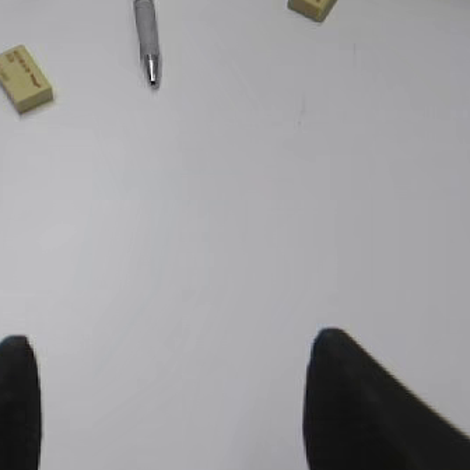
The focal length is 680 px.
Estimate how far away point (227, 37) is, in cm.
39.3
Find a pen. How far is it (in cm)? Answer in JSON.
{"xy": [146, 42], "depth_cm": 37.6}
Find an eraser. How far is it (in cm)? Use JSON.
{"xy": [16, 70], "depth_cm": 36.2}
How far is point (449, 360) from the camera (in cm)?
32.9
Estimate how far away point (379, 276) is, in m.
0.343
